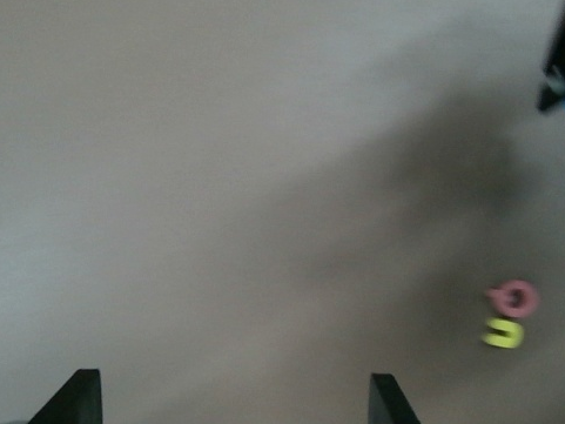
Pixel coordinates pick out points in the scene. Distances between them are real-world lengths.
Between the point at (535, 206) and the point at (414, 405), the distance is 207 millimetres.
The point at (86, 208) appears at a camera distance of 377 millimetres.
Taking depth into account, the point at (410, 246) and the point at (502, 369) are 141 millimetres apart.
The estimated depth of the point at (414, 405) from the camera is 404 millimetres.
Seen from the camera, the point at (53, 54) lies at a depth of 372 millimetres.
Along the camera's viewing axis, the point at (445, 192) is 402 millimetres out.
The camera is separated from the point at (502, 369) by 410 millimetres.
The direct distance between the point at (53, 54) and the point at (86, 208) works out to 131 millimetres.
